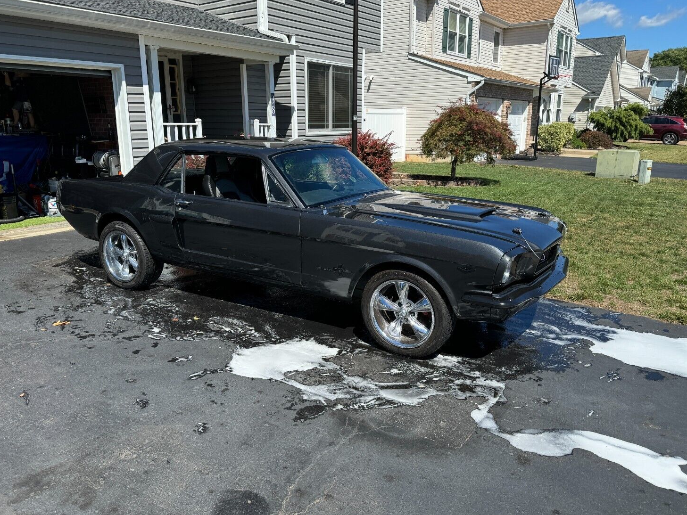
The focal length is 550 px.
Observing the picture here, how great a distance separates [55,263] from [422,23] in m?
19.7

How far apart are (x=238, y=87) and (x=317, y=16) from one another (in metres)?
2.98

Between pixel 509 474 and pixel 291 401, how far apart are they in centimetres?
144

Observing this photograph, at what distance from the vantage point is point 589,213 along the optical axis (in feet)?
34.3

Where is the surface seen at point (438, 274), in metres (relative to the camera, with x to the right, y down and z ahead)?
(0.70, 0.13, 4.04)

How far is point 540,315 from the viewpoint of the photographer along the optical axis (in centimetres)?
541

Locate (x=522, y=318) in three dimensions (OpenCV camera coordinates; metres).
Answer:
(1.73, 0.59, 5.32)

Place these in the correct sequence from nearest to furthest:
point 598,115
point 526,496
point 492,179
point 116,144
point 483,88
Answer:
point 526,496, point 116,144, point 492,179, point 483,88, point 598,115

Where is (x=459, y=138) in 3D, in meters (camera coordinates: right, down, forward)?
(2.94, -3.04, 13.92)

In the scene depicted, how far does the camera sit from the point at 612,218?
10022 millimetres

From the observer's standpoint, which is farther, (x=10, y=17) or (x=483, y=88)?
(x=483, y=88)

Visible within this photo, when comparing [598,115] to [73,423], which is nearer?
[73,423]

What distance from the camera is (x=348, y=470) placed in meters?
2.97

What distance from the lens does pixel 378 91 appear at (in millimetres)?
23894

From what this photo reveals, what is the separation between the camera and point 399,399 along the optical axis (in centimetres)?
371

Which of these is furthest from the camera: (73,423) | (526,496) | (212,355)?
(212,355)

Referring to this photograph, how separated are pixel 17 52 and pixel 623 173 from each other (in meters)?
15.6

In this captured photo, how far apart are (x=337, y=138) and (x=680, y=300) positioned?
1051cm

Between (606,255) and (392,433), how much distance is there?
5369mm

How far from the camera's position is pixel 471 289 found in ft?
13.0

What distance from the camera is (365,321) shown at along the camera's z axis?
4462 millimetres

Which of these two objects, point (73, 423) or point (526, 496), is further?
point (73, 423)

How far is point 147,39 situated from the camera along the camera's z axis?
406 inches
